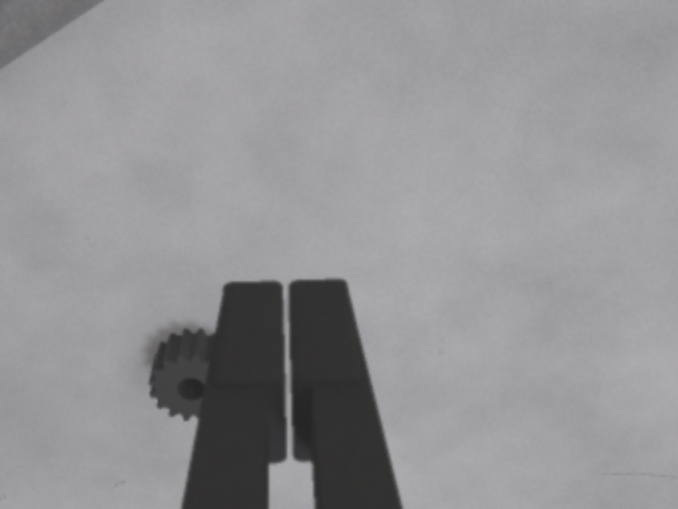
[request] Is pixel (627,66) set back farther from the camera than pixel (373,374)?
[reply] No.
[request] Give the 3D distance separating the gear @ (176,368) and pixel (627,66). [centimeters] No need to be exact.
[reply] 15 cm.
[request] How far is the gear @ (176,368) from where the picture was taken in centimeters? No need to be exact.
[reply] 23 cm.
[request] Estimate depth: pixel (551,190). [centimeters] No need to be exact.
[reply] 22 cm.
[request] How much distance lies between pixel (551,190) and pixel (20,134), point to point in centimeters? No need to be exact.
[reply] 15 cm.
